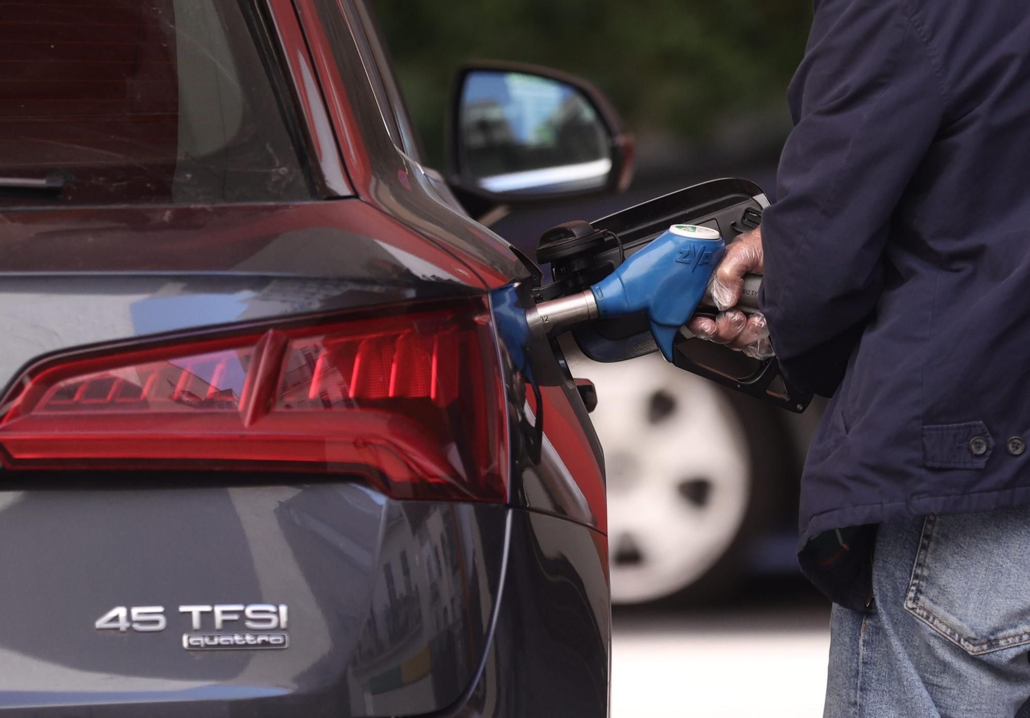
the blue fuel nozzle at (x=663, y=281) camera range (m): 1.7
the metal nozzle spout at (x=561, y=312) ↔ the quattro badge at (x=211, y=616) distance (m): 0.4
the plastic glove at (x=728, y=297) depth estimate (m): 1.7
the blue fuel nozzle at (x=663, y=281) / the car wheel at (x=673, y=479) distance (m): 1.2
